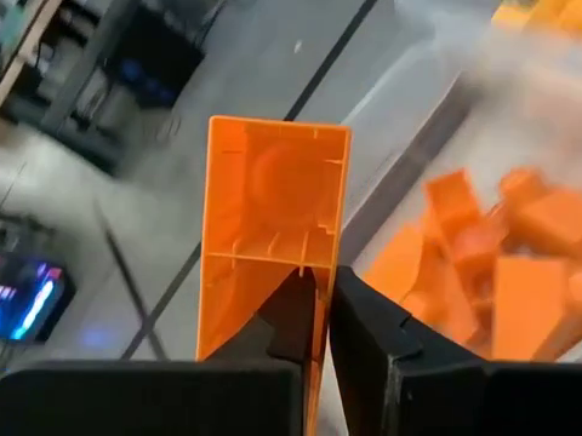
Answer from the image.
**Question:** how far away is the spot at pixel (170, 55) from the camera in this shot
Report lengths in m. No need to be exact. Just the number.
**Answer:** 2.5

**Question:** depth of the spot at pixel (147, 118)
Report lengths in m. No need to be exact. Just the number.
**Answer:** 3.0

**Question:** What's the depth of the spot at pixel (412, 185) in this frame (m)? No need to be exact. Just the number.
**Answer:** 0.4

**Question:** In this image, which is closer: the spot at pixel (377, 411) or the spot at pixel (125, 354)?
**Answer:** spot at pixel (377, 411)

